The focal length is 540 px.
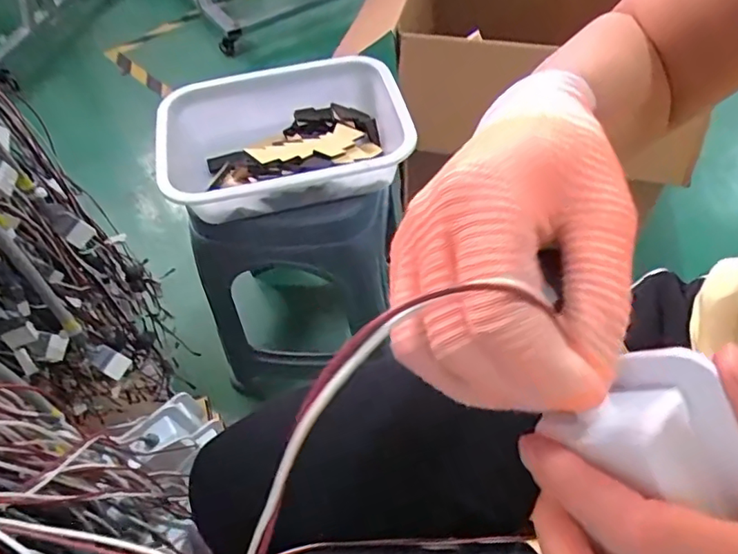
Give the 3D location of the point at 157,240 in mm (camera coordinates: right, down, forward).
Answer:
(-493, -85, 1263)

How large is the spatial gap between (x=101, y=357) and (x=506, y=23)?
3.457 feet

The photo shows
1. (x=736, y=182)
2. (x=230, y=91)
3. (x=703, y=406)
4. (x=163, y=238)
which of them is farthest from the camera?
(x=163, y=238)

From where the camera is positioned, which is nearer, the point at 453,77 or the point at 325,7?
the point at 453,77

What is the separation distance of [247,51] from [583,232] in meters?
1.689

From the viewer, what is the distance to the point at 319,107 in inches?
31.30

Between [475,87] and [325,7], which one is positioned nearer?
[475,87]

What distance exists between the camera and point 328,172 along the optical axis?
2.109 ft

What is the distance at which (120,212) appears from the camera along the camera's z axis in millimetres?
1246

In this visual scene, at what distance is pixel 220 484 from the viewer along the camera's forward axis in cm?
39.9

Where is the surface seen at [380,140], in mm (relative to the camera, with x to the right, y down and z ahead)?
(16, -200, 792)

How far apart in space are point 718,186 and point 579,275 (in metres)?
0.561

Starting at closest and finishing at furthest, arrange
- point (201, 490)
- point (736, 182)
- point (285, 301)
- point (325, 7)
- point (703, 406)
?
point (703, 406)
point (201, 490)
point (736, 182)
point (285, 301)
point (325, 7)

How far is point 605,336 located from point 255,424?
0.999 ft

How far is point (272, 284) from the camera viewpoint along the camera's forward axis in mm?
1121

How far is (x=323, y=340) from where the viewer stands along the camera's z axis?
1.135 metres

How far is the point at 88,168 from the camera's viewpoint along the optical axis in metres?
1.333

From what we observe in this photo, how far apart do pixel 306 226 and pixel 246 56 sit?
1201mm

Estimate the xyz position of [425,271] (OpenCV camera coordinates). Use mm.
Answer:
(18, -2, 176)

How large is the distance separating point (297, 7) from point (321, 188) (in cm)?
116.5

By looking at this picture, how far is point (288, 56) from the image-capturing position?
1801mm

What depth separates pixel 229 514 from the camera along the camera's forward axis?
0.397 m

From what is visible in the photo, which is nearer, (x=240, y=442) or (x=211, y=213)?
(x=240, y=442)
